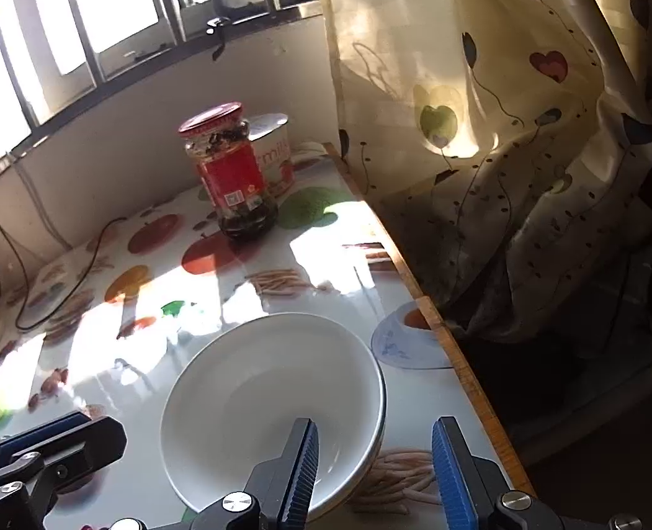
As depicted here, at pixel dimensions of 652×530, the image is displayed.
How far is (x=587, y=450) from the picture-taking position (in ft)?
1.980

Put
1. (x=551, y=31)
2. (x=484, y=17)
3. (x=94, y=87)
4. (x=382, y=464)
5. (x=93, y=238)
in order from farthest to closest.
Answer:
1. (x=93, y=238)
2. (x=94, y=87)
3. (x=484, y=17)
4. (x=551, y=31)
5. (x=382, y=464)

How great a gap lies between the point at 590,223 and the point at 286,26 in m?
0.487

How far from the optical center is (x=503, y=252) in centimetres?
42.2

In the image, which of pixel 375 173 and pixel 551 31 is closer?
pixel 551 31

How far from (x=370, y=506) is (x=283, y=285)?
197 millimetres

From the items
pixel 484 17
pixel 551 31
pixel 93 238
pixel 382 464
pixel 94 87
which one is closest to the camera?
pixel 382 464

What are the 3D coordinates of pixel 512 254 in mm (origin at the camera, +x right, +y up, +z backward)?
(213, 18, -405)

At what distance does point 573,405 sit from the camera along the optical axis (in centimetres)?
45.9

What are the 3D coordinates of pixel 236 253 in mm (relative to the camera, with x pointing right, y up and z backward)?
(-91, 13, -384)

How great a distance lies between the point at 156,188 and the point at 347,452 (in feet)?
1.835

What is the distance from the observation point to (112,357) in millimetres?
314

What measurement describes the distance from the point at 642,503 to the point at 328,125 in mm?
957

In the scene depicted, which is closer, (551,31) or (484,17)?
(551,31)

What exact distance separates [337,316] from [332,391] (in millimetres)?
98

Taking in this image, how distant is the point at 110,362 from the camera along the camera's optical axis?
0.309m

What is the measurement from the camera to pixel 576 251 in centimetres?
36.7

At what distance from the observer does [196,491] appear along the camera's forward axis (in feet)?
0.464

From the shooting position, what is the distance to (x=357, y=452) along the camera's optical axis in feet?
0.466

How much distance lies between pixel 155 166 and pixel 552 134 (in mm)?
566

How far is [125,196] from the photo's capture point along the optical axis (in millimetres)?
573

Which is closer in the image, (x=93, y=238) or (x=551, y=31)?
(x=551, y=31)

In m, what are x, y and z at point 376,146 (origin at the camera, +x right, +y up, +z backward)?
(0.062, 0.155, -0.475)
